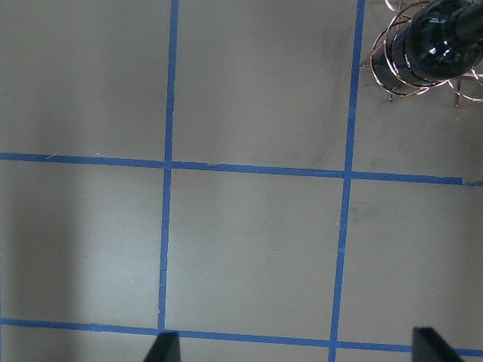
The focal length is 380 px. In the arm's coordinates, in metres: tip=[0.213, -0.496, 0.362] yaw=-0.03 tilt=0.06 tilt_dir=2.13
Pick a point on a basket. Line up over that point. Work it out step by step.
Basket: pixel (399, 74)
Going straight down, the gripper lands at: (284, 228)
Error right in the image ≈ 0.119 m
Error up in the image ≈ 0.175 m
Image right, in the arm's axes = (cos(yaw), sin(yaw)) = (cos(-0.03), sin(-0.03)) = (1.000, -0.030)
Image up, in the arm's axes = (-sin(yaw), cos(yaw)) = (0.030, 1.000)
Move = error right × image right + error up × image up = 0.119 × (1.000, -0.030) + 0.175 × (0.030, 1.000) = (0.124, 0.171) m
New position = tip + move = (0.213, -0.496) + (0.124, 0.171) = (0.337, -0.325) m
Distance to move = √(0.124² + 0.171²) = 0.211 m
Lined up to begin with (within 0.02 m)? 0.211 ≥ 0.02, so no
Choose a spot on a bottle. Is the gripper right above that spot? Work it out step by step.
Bottle: pixel (444, 37)
Going straight down, the gripper lands at: (284, 228)
Error right in the image ≈ 0.135 m
Error up in the image ≈ 0.186 m
Image right, in the arm's axes = (cos(yaw), sin(yaw)) = (cos(-0.03), sin(-0.03)) = (1.000, -0.030)
Image up, in the arm's axes = (-sin(yaw), cos(yaw)) = (0.030, 1.000)
Move = error right × image right + error up × image up = 0.135 × (1.000, -0.030) + 0.186 × (0.030, 1.000) = (0.141, 0.182) m
New position = tip + move = (0.213, -0.496) + (0.141, 0.182) = (0.354, -0.314) m
Distance to move = √(0.141² + 0.182²) = 0.230 m
Lined up (within 0.02 m)? 0.230 ≥ 0.02, so no
